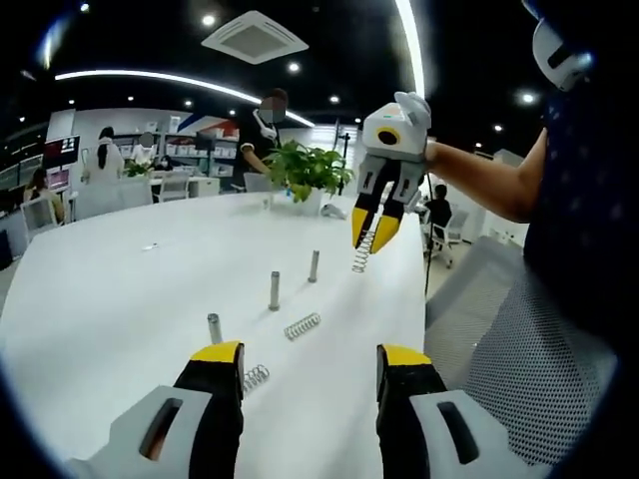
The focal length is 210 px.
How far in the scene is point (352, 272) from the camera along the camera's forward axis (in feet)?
1.432

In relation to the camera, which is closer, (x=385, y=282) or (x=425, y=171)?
(x=425, y=171)

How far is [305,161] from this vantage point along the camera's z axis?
2.674 ft

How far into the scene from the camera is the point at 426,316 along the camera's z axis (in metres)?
0.340

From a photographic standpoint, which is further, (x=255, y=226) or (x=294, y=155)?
(x=294, y=155)

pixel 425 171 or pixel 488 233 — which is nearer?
pixel 425 171

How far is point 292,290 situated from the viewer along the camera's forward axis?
342 millimetres

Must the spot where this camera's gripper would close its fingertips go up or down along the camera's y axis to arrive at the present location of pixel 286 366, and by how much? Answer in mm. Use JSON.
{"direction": "down", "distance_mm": 68}

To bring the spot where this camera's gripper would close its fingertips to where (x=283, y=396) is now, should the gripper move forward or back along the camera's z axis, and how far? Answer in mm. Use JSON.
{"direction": "forward", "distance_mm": 43}

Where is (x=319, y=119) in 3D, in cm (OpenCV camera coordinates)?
(10.3, -317.0, 456.1)

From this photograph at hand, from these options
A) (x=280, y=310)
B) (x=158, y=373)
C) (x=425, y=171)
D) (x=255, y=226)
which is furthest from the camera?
(x=255, y=226)

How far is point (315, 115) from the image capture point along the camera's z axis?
4.415 meters

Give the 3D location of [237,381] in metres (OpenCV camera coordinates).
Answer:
(-0.035, 0.060, 0.075)

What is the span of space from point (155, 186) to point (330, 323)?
3.161 m

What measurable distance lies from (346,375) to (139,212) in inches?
39.09

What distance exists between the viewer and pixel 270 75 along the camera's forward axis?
2.891m

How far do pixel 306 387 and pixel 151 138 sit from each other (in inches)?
200.62

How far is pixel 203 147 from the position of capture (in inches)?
132.45

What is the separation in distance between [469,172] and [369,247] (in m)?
0.220

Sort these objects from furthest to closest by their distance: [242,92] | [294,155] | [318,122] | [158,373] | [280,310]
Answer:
[318,122], [242,92], [294,155], [280,310], [158,373]

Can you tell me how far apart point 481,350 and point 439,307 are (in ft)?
0.485

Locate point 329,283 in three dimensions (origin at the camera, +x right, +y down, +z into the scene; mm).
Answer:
(26, 68, 381)

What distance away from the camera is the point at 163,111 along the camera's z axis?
3.002 metres

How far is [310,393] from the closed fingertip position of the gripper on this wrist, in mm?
97

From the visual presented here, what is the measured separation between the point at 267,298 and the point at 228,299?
6.0cm

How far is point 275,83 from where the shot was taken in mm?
3183

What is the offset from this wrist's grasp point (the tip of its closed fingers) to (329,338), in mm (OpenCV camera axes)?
(14, 57, 131)
